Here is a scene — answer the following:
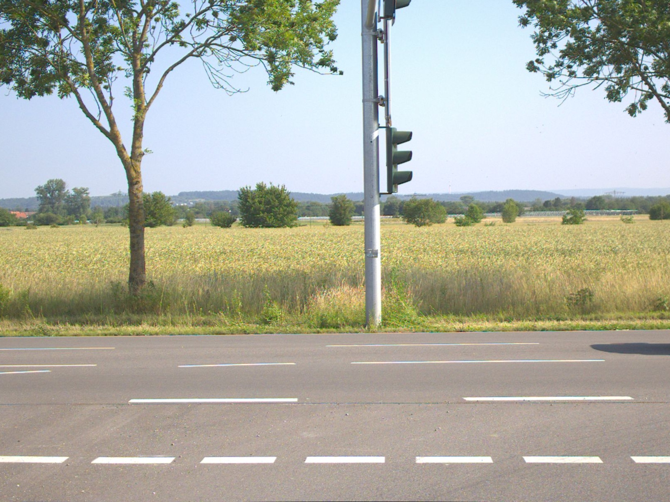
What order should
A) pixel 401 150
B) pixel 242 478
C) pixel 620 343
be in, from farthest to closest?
pixel 401 150 → pixel 620 343 → pixel 242 478

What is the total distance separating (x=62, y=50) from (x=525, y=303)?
1207 centimetres

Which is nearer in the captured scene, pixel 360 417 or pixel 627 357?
pixel 360 417

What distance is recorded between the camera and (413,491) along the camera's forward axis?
27.1 feet

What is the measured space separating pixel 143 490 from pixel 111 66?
94.3 ft

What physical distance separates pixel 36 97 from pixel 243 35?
20.2ft

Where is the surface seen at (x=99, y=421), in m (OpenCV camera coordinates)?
(-1.90, 1.37, 11.63)

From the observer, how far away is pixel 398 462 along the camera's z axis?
9343 mm

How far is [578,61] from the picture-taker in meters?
35.8

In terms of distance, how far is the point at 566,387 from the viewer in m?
14.1

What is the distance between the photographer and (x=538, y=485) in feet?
27.9

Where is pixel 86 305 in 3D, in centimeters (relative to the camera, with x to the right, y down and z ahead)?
(-573, 124, 3317)

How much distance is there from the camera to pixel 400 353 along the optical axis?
18.6m

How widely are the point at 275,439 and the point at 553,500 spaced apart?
2.94 m

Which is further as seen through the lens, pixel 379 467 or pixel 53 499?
pixel 379 467

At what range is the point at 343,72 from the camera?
3462cm

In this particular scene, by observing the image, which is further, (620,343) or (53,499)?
(620,343)

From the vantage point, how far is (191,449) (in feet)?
32.8

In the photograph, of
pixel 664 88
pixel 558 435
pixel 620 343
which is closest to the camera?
pixel 558 435

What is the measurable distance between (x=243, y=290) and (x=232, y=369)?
1903 cm

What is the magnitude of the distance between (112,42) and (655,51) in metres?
13.8

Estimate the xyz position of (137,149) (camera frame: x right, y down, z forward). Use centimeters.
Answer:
(-457, -234, 3322)

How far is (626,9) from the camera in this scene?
116 ft
